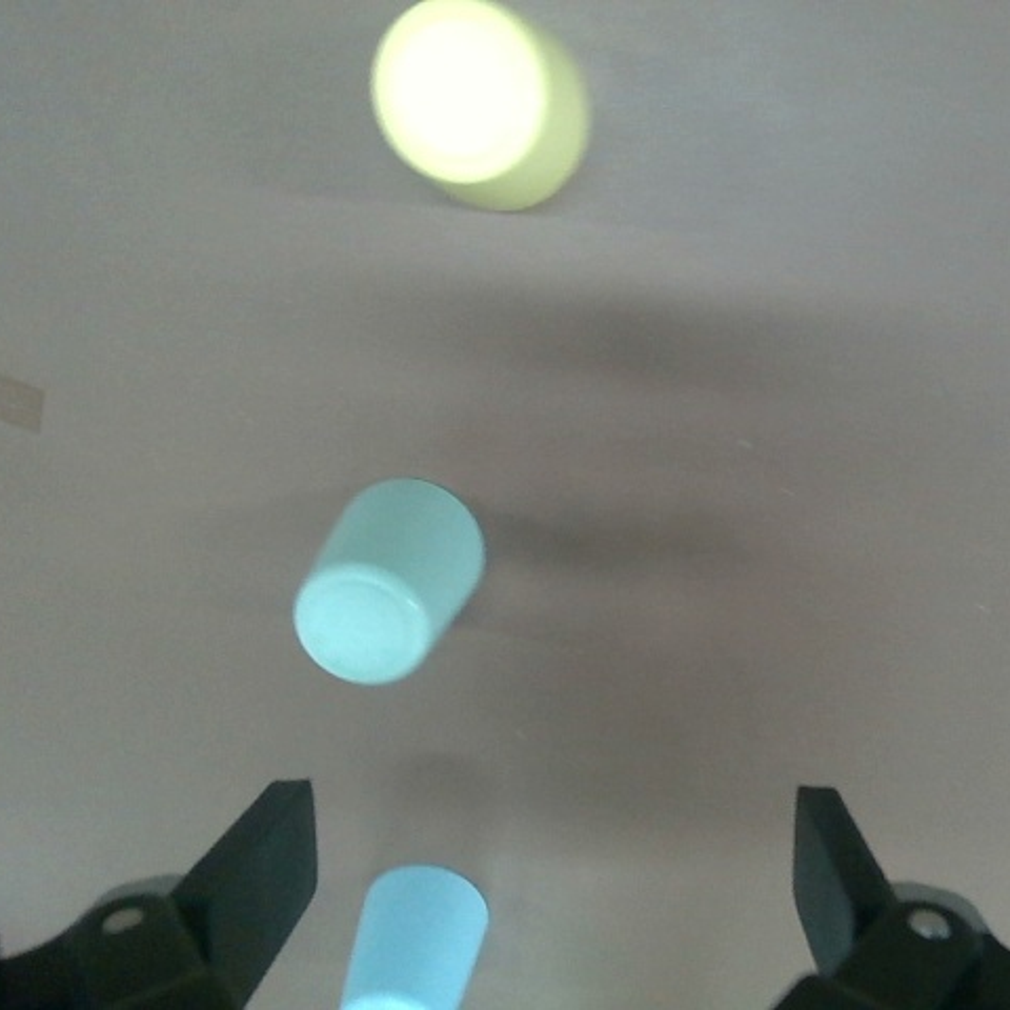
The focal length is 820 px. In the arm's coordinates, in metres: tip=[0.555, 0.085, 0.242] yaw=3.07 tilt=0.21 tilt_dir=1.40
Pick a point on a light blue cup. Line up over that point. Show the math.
Light blue cup: pixel (398, 567)
Spot straight below the gripper: (600, 467)
Error right in the image ≈ -0.081 m
Error up in the image ≈ -0.020 m
Image right, in the arm's axes = (cos(yaw), sin(yaw)) = (cos(3.07), sin(3.07)) = (-0.997, 0.072)
Image up, in the arm's axes = (-sin(yaw), cos(yaw)) = (-0.072, -0.997)
Move = error right * image right + error up * image up = -0.081 * (-0.997, 0.072) + (-0.020) * (-0.072, -0.997) = (0.082, 0.014) m
Goal = tip + move = (0.555, 0.085) + (0.082, 0.014) = (0.637, 0.099) m
Distance to move = sqrt(0.082^2 + 0.014^2) = 0.083 m
Lined up before moving (within 0.02 m)? 0.083 >= 0.02, so no
